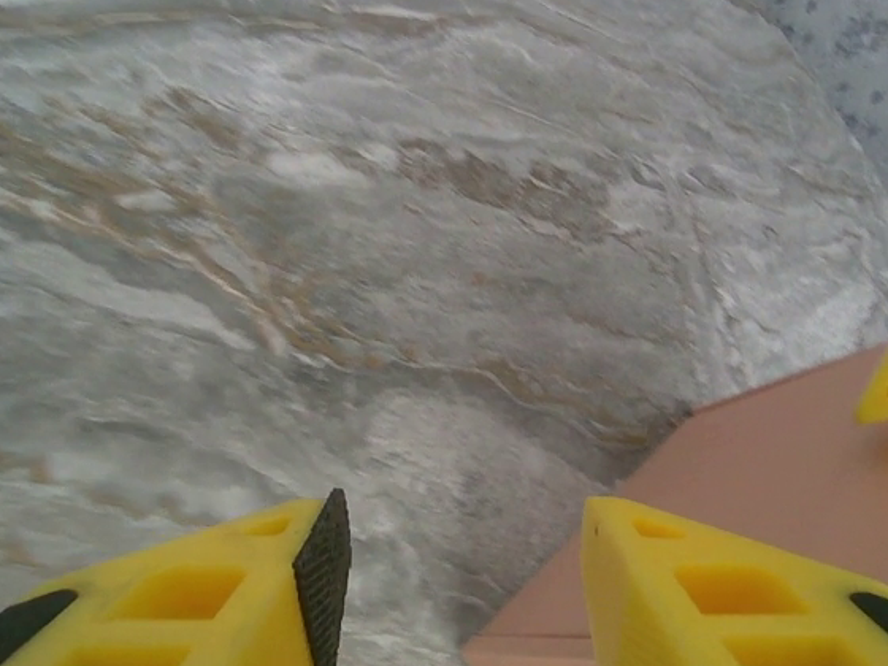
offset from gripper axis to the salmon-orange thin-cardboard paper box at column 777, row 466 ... right: 8.9 cm / down: 4.6 cm
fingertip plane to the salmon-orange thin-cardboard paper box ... 6.8 cm
